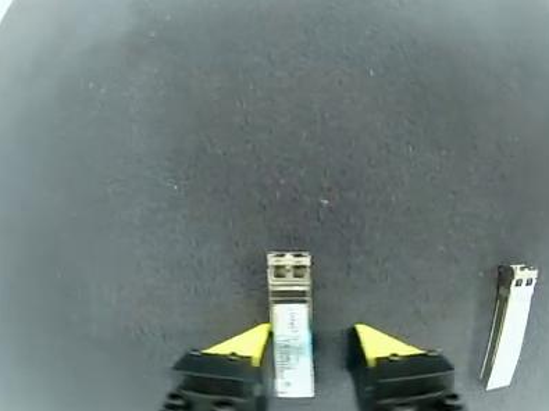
estimated depth of the silver optical module at x=292, y=322 = 9.4 cm
estimated depth of the surface at x=524, y=222 = 8.9 cm
estimated depth of the surface at x=502, y=246 = 9.0 cm
estimated depth of the surface at x=400, y=378 = 6.6 cm
estimated depth of the surface at x=196, y=367 = 7.8 cm
